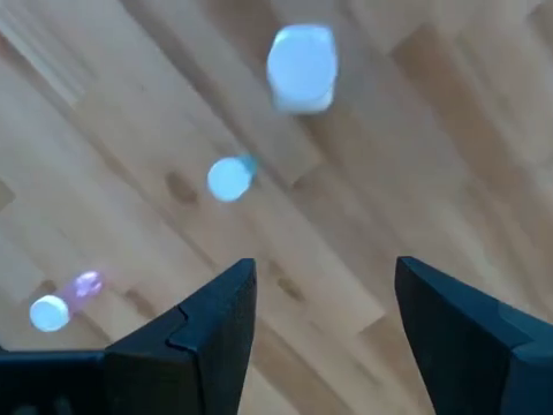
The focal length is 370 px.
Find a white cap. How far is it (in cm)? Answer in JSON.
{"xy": [50, 310], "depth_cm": 27.9}
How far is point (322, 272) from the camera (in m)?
0.33
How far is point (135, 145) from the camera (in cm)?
30.7
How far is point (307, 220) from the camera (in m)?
0.32
